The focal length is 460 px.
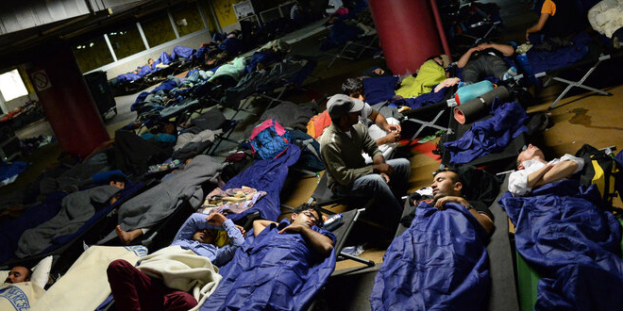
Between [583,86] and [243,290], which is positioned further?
[583,86]

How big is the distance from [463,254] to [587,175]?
113 centimetres

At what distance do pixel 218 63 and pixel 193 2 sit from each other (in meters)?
6.15

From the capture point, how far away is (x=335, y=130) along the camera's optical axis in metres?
4.12

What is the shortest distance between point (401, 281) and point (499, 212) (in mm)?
1037

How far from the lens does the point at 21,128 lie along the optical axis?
56.7 feet

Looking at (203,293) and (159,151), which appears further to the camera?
(159,151)

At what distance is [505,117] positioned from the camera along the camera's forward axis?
436cm

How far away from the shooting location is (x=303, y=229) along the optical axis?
11.3 ft

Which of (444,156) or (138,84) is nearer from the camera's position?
(444,156)

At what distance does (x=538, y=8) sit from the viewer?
6.89 metres

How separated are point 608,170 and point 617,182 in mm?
133

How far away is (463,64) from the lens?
19.8 feet

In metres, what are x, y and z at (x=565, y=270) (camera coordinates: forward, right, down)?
(2.18, 1.25, 0.56)

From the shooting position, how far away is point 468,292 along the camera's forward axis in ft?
7.81

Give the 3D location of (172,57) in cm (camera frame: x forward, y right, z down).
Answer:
(1950, -587, -414)

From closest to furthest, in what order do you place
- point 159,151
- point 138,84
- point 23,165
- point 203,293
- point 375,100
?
point 203,293 < point 375,100 < point 159,151 < point 23,165 < point 138,84

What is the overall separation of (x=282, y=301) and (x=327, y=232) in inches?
31.8

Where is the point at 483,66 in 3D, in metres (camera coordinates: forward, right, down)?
(5.73, 2.22, -1.15)

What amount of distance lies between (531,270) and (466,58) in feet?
13.3

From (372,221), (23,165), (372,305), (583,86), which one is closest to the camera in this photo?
(372,305)

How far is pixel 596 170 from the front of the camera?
298 cm

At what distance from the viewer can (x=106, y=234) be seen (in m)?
5.93
